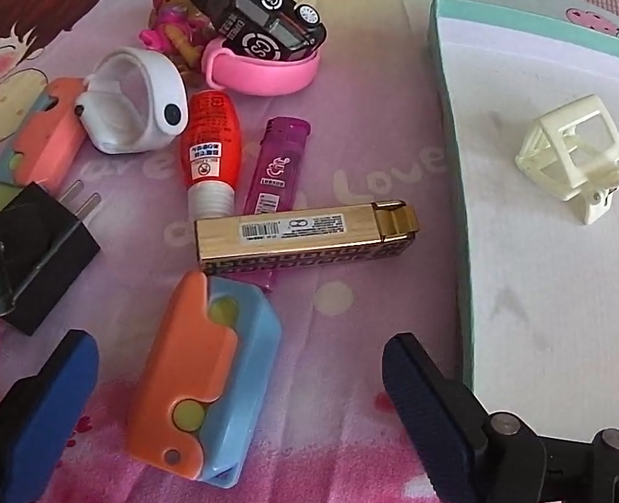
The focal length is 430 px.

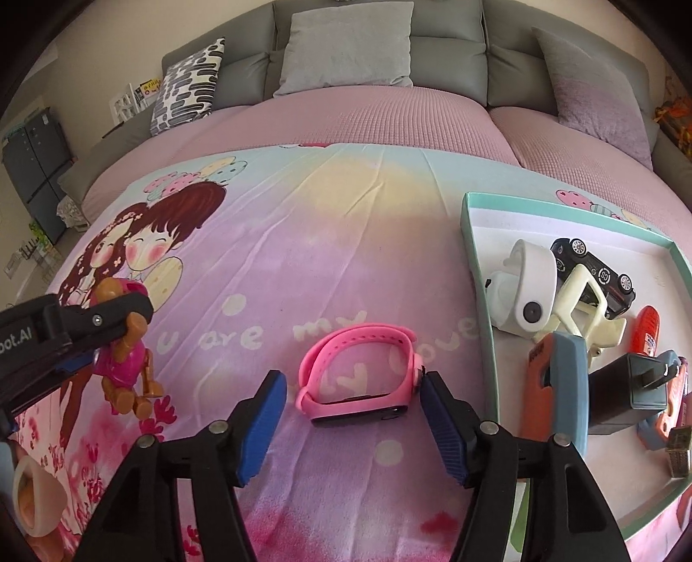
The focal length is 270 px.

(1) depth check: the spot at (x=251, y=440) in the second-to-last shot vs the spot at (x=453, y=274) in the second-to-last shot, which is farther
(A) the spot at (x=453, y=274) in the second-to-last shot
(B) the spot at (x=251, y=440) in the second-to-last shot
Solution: (A) the spot at (x=453, y=274) in the second-to-last shot
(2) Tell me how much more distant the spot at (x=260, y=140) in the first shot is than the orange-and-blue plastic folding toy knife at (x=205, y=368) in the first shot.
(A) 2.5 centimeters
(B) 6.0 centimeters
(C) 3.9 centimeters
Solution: (B) 6.0 centimeters
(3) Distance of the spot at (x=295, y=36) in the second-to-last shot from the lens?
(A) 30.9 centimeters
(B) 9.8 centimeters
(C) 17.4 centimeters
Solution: (C) 17.4 centimeters
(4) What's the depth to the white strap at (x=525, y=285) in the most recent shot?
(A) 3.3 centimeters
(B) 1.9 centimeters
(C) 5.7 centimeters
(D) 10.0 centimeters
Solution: (D) 10.0 centimeters
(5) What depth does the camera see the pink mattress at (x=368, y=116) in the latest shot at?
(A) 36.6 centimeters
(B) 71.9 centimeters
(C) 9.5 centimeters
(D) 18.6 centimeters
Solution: (A) 36.6 centimeters
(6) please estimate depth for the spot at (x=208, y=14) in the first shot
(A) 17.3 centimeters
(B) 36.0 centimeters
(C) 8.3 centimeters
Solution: (A) 17.3 centimeters
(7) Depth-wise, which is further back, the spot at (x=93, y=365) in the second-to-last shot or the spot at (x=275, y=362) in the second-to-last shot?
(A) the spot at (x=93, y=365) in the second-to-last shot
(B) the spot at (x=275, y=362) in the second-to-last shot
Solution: (B) the spot at (x=275, y=362) in the second-to-last shot
